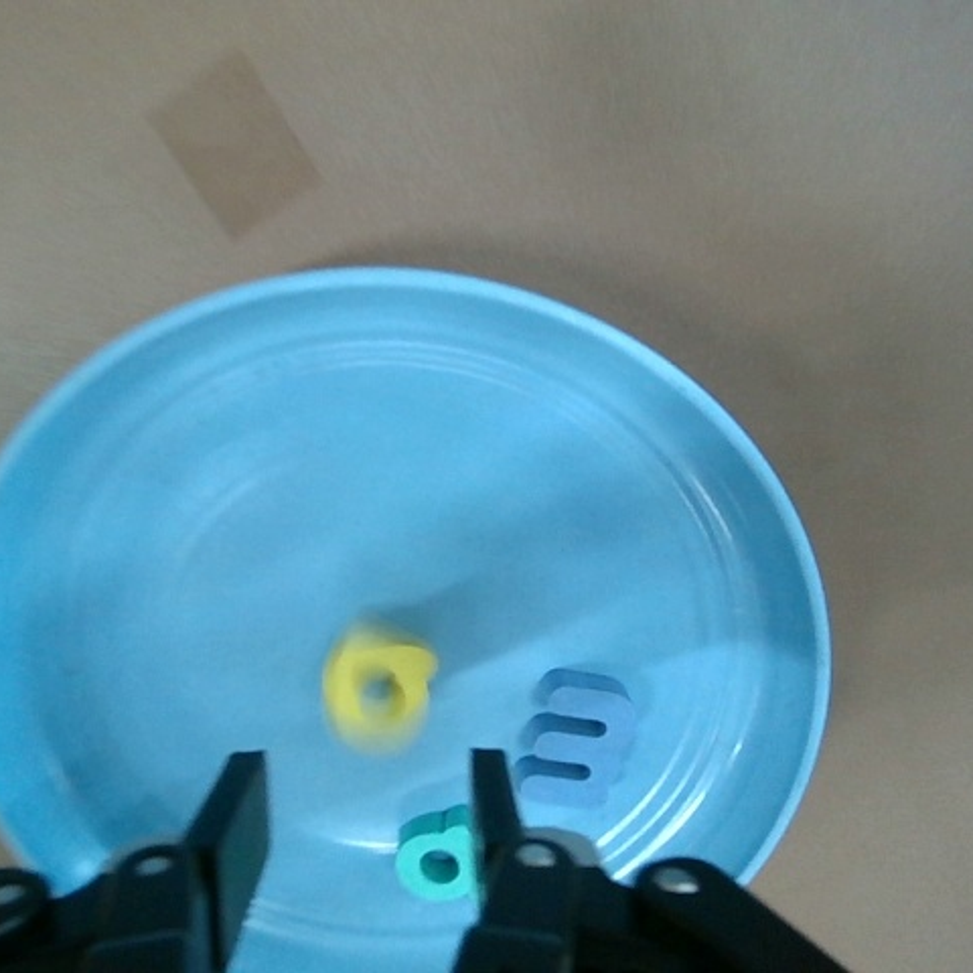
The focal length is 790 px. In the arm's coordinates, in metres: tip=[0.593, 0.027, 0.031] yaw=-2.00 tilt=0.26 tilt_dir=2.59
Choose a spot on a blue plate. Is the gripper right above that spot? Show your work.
Blue plate: pixel (169, 528)
Spot straight below the gripper: (379, 706)
Offset right in the image ~ -0.047 m
Offset up in the image ~ 0.047 m
Image right, in the arm's axes = (cos(yaw), sin(yaw)) = (cos(-2.00), sin(-2.00)) = (-0.416, -0.909)
Image up, in the arm's axes = (-sin(yaw), cos(yaw)) = (0.909, -0.416)
Move = offset right * image right + offset up * image up = -0.047 * (-0.416, -0.909) + 0.047 * (0.909, -0.416) = (0.062, 0.023) m
Goal = tip + move = (0.593, 0.027) + (0.062, 0.023) = (0.655, 0.050) m
Distance to move = sqrt(0.062**2 + 0.023**2) = 0.066 m
Lined up (within 0.02 m)? 0.066 >= 0.02, so no
